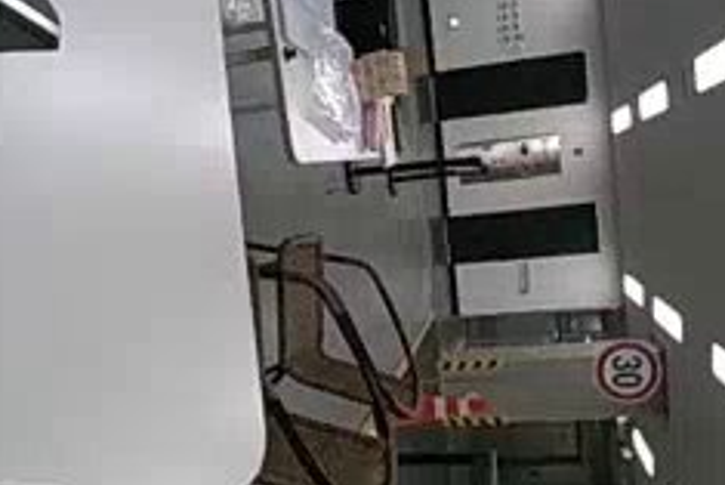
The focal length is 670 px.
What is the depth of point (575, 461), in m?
10.940
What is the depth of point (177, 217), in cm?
52.8
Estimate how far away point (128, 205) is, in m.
0.464
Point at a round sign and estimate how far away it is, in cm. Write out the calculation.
Location: (630, 369)
Opposite edges: (596, 372), (664, 372)
Apparent size = 664 − 596 = 68 px
Actual size ≈ 46.7 cm
Depth = focal length × actual size ÷ apparent size = 670 × 46.7 ÷ 68 = 460.1 cm
